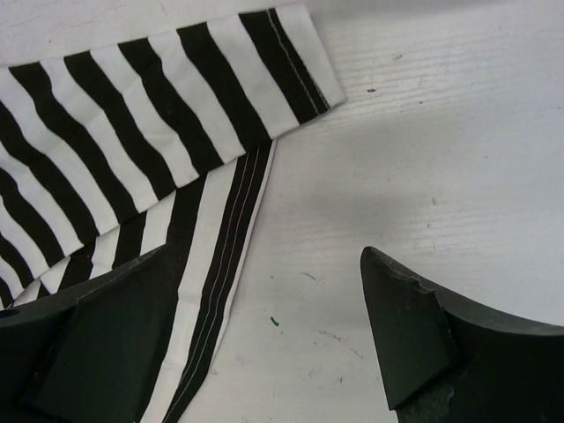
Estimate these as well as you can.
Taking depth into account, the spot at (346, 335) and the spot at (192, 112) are 7in apart.
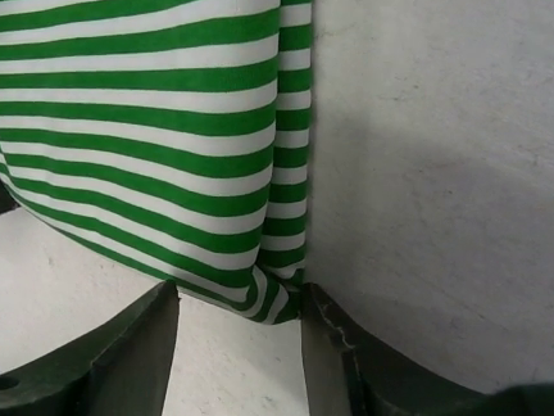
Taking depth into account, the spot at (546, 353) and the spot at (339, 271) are 2in apart.
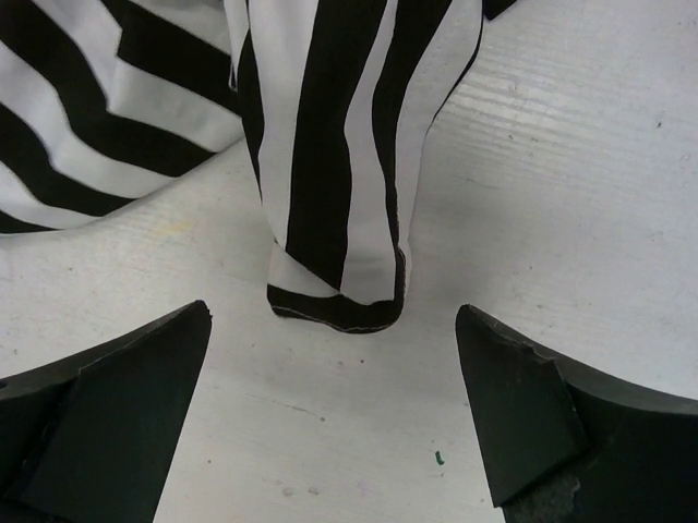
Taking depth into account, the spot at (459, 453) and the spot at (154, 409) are 6in apart.
